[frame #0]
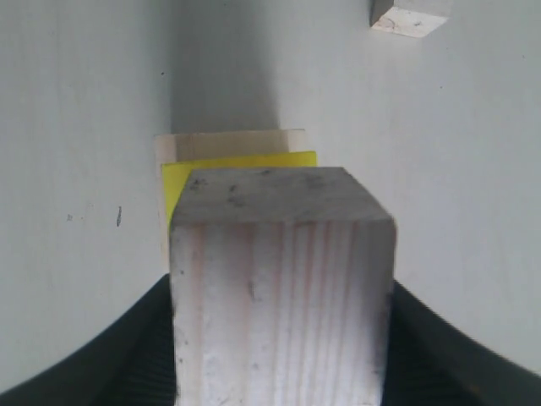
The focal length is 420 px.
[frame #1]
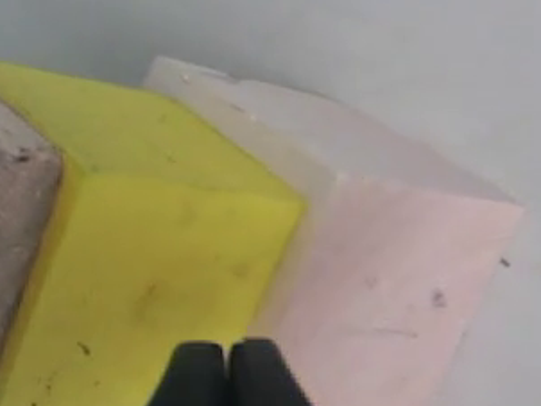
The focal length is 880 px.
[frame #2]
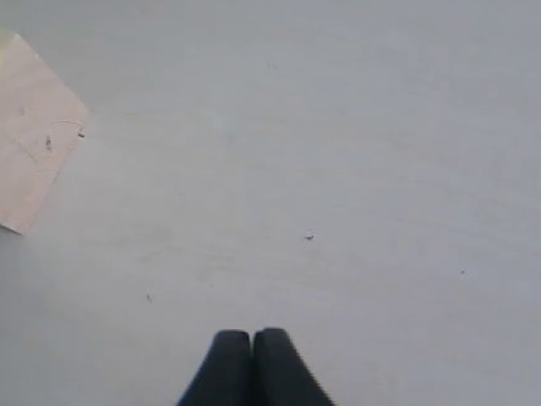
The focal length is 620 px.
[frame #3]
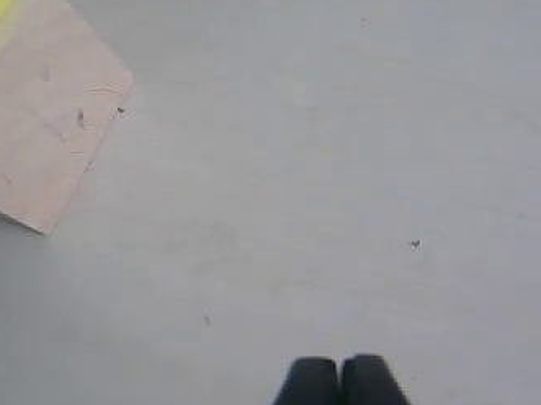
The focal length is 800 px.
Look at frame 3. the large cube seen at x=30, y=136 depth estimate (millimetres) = 311
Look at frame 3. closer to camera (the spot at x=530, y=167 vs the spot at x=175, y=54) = spot at x=530, y=167
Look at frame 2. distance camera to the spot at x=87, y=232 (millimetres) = 327
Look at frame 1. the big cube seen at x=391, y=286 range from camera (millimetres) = 228
